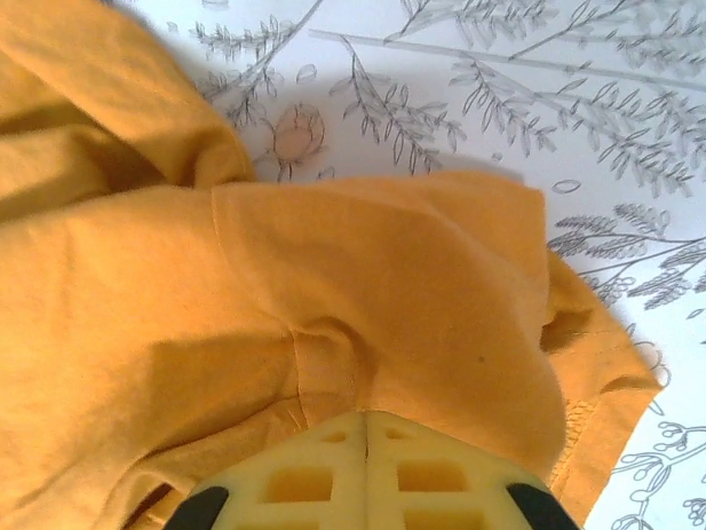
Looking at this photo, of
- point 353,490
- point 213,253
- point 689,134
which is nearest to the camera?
point 353,490

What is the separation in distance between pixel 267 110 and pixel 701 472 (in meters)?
0.187

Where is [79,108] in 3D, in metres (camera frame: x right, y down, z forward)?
(-0.091, -0.052, 0.149)

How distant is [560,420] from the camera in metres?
0.120

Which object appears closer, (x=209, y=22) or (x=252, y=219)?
(x=252, y=219)

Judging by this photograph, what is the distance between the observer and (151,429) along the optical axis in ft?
0.423

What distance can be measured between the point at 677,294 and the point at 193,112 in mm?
164

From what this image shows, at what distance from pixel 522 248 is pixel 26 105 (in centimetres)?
16.9

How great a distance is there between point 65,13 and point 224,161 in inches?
2.83

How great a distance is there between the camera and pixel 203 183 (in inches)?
5.57

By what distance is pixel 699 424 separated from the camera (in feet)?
0.471

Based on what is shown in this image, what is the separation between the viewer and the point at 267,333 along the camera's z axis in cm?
12.5

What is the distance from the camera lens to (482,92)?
14.1cm

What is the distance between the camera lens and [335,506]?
2.32 inches

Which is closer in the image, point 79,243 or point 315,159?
point 79,243

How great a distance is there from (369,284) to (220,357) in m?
0.047

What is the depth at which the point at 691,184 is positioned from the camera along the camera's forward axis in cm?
13.7

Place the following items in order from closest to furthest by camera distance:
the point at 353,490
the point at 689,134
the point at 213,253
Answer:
1. the point at 353,490
2. the point at 213,253
3. the point at 689,134

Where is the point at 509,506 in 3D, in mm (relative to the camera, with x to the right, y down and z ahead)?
(20, 31, 57)

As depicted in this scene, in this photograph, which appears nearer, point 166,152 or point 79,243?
point 79,243

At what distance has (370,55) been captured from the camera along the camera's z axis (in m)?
0.143

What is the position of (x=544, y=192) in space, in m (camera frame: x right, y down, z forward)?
(0.061, -0.023, 0.142)

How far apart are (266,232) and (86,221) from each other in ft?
0.153
